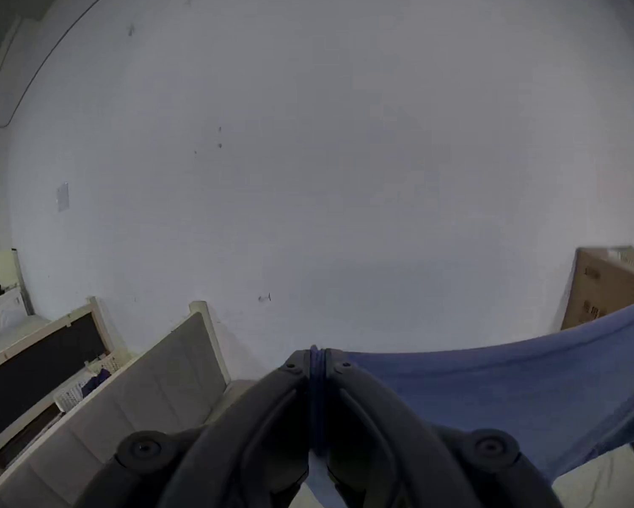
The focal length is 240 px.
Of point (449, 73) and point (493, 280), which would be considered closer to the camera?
point (449, 73)

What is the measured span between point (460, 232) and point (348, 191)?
14.70 inches

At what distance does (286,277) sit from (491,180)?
0.735m

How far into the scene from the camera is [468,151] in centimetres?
59.2

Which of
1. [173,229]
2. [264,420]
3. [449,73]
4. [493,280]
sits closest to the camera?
[264,420]

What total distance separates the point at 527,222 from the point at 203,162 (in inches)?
44.43

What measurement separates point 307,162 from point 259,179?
6.36 inches

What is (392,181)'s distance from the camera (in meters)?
0.659

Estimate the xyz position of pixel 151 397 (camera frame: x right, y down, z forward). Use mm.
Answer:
(-469, 407, 496)

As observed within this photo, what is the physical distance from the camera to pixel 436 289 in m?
0.716

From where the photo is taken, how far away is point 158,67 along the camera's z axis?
25.71 inches

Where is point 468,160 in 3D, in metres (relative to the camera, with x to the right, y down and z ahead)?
(0.456, -0.280, 0.599)

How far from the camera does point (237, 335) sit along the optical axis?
877 millimetres

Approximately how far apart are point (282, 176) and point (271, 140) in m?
0.121

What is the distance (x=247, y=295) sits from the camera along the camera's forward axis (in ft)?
2.705

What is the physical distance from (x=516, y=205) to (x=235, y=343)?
3.752 feet

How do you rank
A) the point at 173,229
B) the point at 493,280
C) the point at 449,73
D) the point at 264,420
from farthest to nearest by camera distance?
1. the point at 173,229
2. the point at 493,280
3. the point at 449,73
4. the point at 264,420

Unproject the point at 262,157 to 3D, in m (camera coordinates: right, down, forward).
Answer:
(-0.170, -0.299, 0.700)

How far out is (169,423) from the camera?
1.725 feet

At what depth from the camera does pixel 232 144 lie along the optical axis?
703mm

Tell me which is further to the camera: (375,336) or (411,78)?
(375,336)

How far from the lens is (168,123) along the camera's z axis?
712mm

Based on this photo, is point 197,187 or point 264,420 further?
point 197,187
